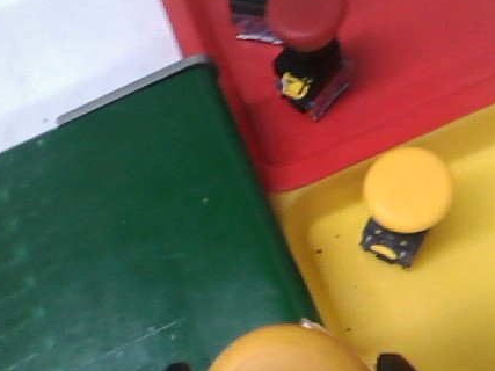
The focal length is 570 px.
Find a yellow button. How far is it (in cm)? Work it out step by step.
Pixel: (407, 187)
Opposite edges: (377, 221), (439, 158)
Size in pixels = √((439 − 377)² + (221 − 158)²) = 88 px
Real size ≈ 3.8 cm
Distance = focal length × real size ÷ size in pixels = 570 × 3.8 ÷ 88 = 24.6 cm
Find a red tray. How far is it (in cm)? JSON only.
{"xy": [438, 52], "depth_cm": 34.3}
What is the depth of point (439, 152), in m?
0.32
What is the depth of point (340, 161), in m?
0.30
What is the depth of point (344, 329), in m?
0.31
